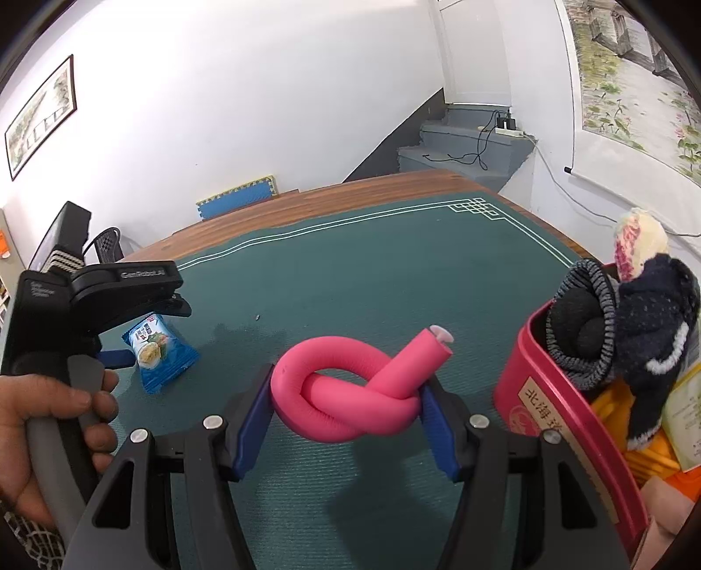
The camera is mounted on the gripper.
the spot at pixel (203,155) camera distance: 145.2 cm
depth to the spot at pixel (258,211): 50.1 cm
farther from lens, the spot at pixel (168,190) or the spot at pixel (380,338): The spot at pixel (168,190)
dist the spot at pixel (380,338) to the spot at pixel (168,190): 201.4 cm
camera depth of the spot at pixel (480,342): 17.5 cm
